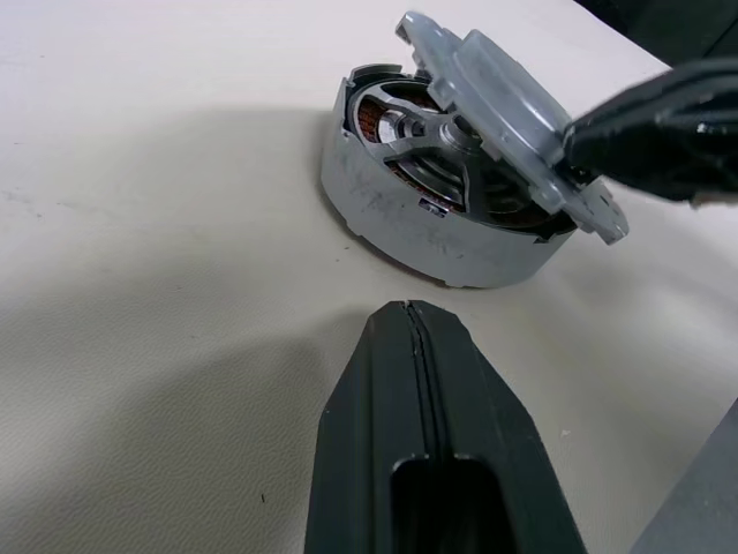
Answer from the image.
Query: What distance separates the point at <210, 109> from the camera (cm)? Leave out the unit.
Result: 16.0
Query: Camera distance of the point at <74, 254> (cm)? Leave out the unit.
Result: 10.8
Query: From the point at <74, 254>, how far is the point at <13, 409> (cm)? Leave out the unit.
Result: 3.9
Query: Does the point at <437, 189> lie farther from the camera than the point at <13, 409>?
Result: Yep.
Query: How far is the point at <688, 121> from me, looking through this camera (cm)? Leave out the unit.
Result: 10.2
